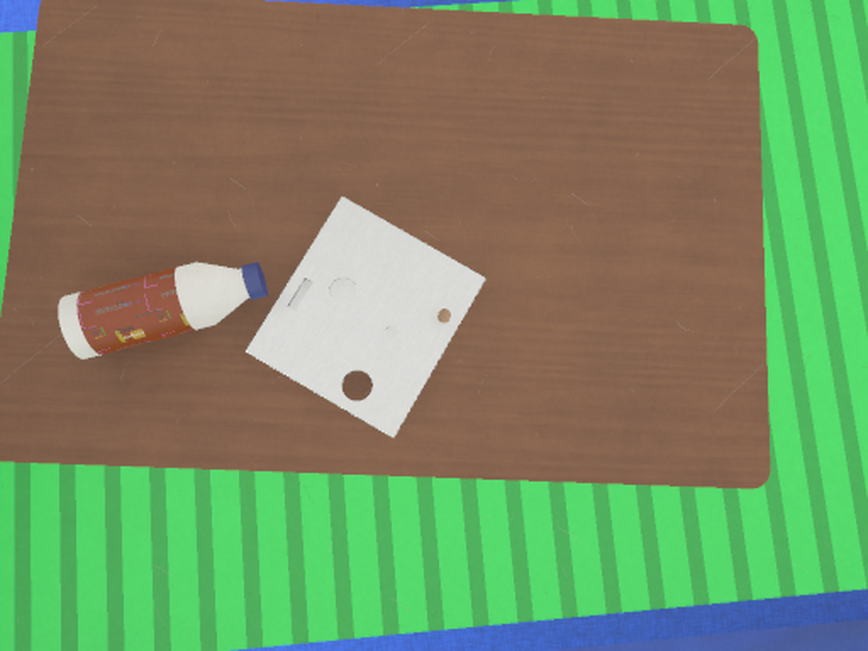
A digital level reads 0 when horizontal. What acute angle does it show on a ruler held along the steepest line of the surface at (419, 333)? 0°
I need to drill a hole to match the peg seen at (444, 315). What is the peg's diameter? 11 mm
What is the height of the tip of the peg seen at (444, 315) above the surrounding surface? 10 mm
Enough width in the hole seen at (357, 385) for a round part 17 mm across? yes
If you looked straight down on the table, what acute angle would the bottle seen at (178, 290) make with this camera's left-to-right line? 15°
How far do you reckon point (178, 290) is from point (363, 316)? 154 mm
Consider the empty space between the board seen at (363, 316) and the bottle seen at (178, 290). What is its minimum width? 11 mm
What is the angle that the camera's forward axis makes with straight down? 8°
